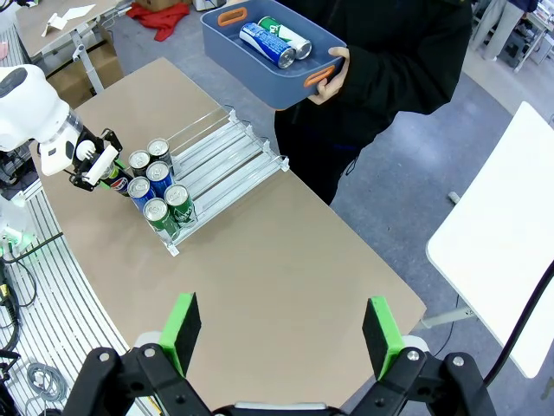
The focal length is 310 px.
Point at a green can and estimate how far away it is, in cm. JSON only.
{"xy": [177, 198], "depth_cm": 61.9}
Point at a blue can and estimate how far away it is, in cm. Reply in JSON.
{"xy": [273, 48], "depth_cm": 56.5}
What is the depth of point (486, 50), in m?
2.656
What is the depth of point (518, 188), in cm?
87.7
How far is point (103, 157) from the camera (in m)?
0.476
